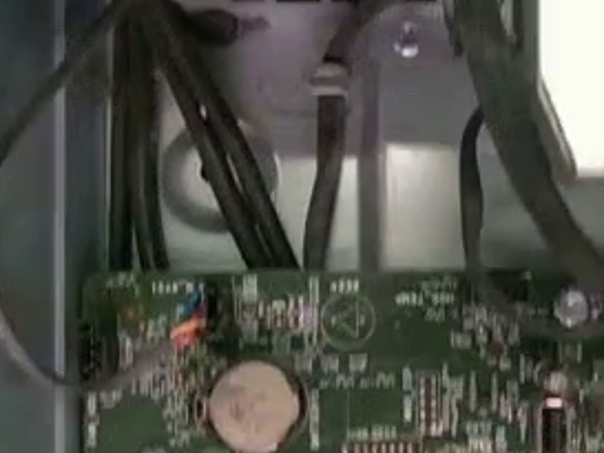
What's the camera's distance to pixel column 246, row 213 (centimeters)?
It's about 21.7 cm away.
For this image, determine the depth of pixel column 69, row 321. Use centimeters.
Roughly 20.6 cm.
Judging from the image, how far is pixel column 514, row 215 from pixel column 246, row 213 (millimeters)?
Around 65 mm.
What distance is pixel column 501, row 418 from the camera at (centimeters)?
About 19.4 cm from the camera.
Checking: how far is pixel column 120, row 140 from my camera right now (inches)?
9.0 in.
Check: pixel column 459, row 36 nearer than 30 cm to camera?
yes
